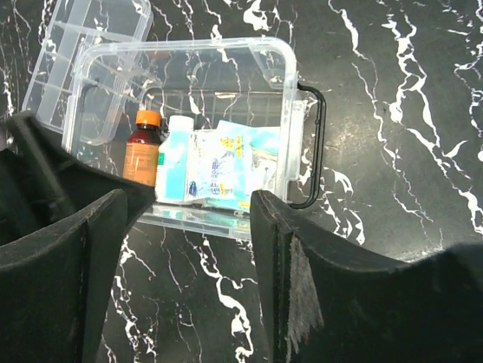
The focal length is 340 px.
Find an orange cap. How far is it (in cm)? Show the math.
Position in the image: (150, 117)
Edge pixels: (136, 116), (160, 119)
Span in pixels = √((160 − 136)² + (119 − 116)²) = 24 px
True span ≈ 2.9 cm
Depth = focal length × true span / span in pixels = 340 × 2.9 / 24 = 41.1 cm
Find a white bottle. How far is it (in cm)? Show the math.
Position in the image: (172, 188)
Edge pixels: (173, 202), (176, 115)
Span in pixels = √((176 − 173)² + (202 − 115)²) = 87 px
True span ≈ 9.9 cm
Depth = focal length × true span / span in pixels = 340 × 9.9 / 87 = 38.7 cm
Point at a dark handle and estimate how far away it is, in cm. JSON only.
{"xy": [322, 106], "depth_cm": 37.5}
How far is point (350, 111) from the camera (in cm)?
36.5
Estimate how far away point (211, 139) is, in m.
0.37
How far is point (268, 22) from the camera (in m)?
0.41
